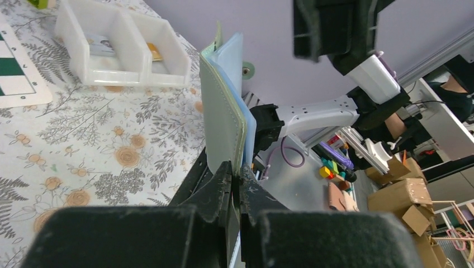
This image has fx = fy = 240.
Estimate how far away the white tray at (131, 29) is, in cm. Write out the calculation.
Physical size ≈ 23.9 cm
Opposite edges: (63, 42), (181, 44)
Size in the image = sqrt((181 - 63)^2 + (44 - 42)^2) = 118 px
Distance = focal length * physical size / size in the image = 240 * 23.9 / 118 = 48.6 cm
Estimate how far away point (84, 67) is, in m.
0.407
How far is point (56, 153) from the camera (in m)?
0.352
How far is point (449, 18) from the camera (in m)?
0.613
